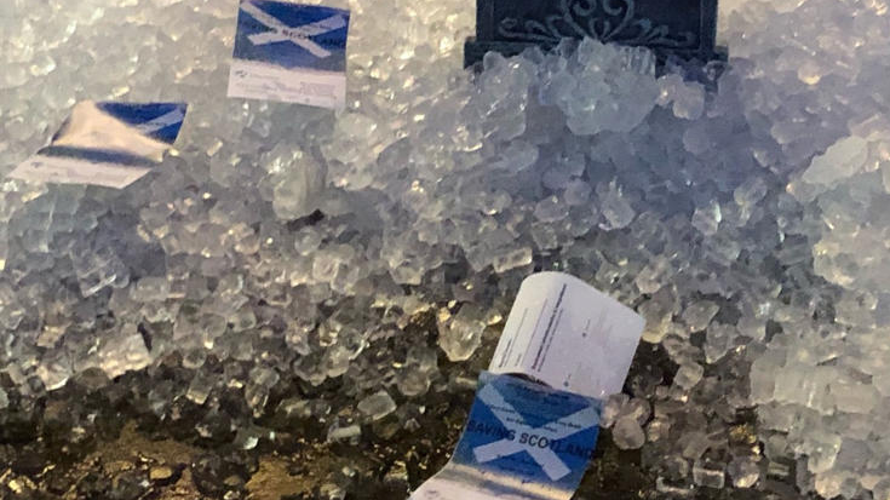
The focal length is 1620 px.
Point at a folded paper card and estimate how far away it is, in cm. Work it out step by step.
Location: (105, 144)
Edge pixels: (10, 176), (184, 118)
Apparent size = sqrt((184 - 10)^2 + (176 - 118)^2) = 183 px
Real size: about 19.0 cm
Distance = focal length * real size / apparent size = 1620 * 19.0 / 183 = 168.2 cm
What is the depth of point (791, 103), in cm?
168.9
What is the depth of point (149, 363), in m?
1.529
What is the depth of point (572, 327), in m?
1.556
